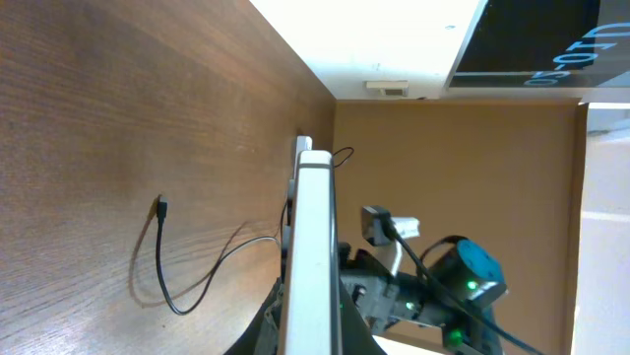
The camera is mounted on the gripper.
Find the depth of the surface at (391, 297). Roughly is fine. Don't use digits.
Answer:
thirty-five centimetres
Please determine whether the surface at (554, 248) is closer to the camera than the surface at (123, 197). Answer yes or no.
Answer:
no
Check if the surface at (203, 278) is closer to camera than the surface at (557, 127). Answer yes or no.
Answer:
yes
